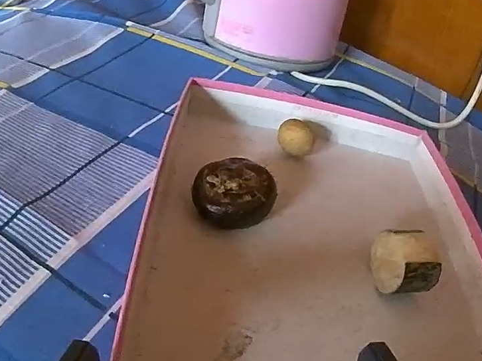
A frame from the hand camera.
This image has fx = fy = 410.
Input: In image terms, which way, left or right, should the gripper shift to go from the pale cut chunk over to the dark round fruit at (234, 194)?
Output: left
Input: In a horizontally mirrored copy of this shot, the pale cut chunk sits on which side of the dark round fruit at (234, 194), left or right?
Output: left
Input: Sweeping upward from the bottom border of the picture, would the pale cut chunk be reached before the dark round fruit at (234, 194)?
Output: yes
